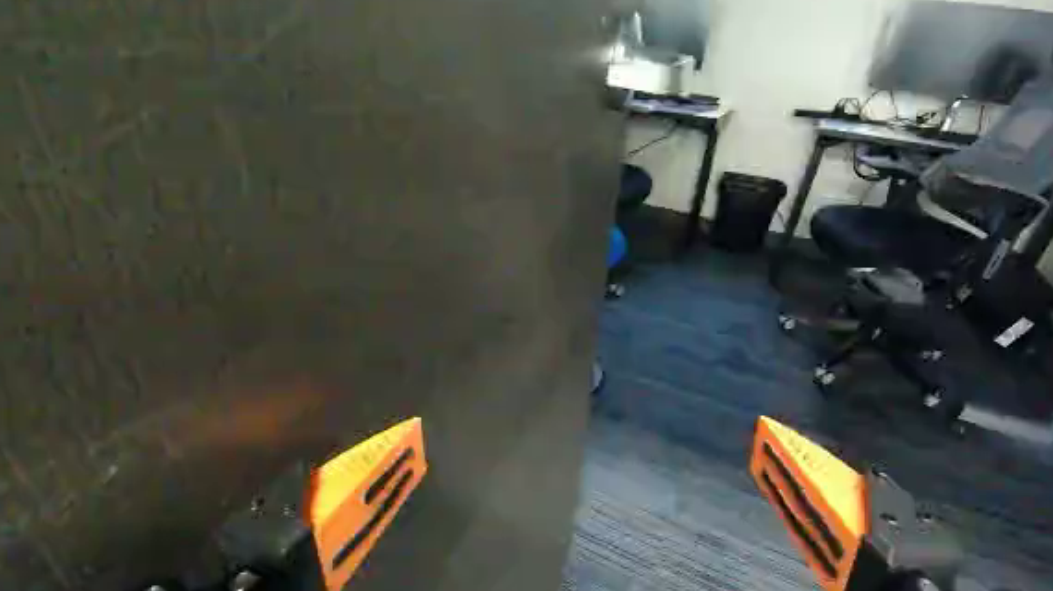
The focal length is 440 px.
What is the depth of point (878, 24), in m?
2.076
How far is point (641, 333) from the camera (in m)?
1.847
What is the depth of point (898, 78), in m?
2.073
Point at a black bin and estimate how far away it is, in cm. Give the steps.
Pixel: (749, 200)
Edges: (718, 209), (773, 218)
Size in the image = sqrt((773 - 718)**2 + (218 - 209)**2) = 56 px
Real size ~ 31.9 cm
Depth = focal length * real size / size in the image = 440 * 31.9 / 56 = 250.6 cm
